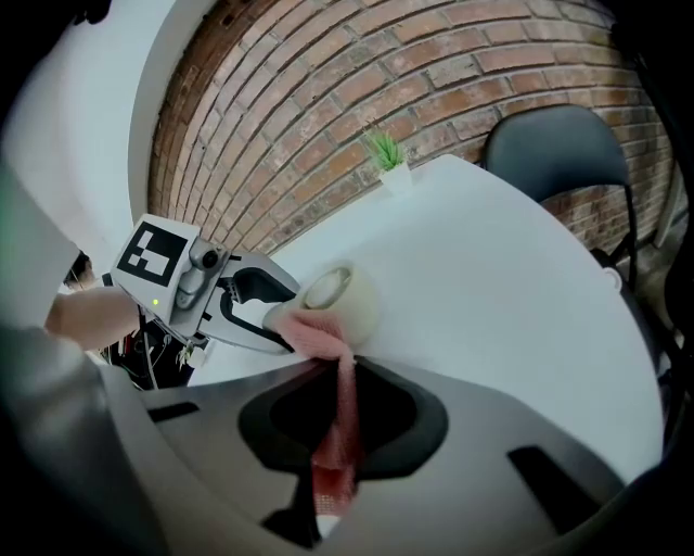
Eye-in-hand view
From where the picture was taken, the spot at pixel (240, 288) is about 17.9 cm away.
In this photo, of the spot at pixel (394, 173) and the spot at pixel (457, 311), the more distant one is the spot at pixel (394, 173).
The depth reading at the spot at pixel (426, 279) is 13.3 cm.
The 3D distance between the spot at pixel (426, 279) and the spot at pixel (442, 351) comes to 6.2 cm.
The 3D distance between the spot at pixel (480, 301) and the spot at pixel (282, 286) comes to 18.8 cm.
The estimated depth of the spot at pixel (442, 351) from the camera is 8.9 cm.
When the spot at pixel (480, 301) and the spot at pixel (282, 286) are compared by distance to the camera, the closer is the spot at pixel (480, 301).
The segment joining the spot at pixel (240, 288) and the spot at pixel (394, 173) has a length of 28.5 cm.
